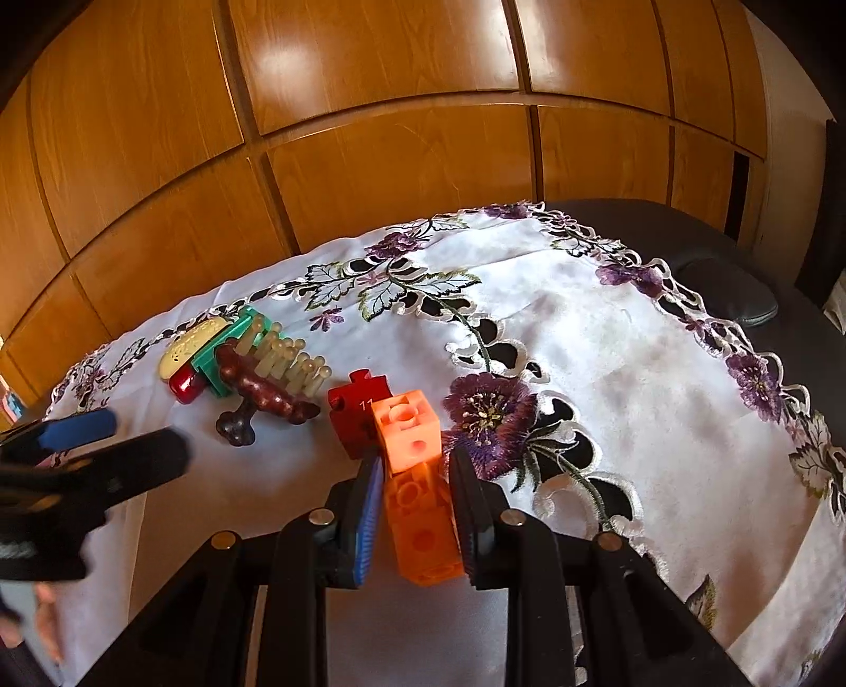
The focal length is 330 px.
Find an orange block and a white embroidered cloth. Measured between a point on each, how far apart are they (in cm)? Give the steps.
Orange block: pixel (406, 420), depth ≈ 10.8 cm
White embroidered cloth: pixel (677, 439), depth ≈ 11.4 cm
Difference across the image ≈ 12.8 cm
Depth difference = 11.4 - 10.8 = 0.6 cm
Straight-line distance = √(difference across the image² + depth difference²) = √(12.8² + 0.6²) = 12.8 cm
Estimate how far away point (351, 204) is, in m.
0.396
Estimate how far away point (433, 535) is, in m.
0.096
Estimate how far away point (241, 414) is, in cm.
15.6
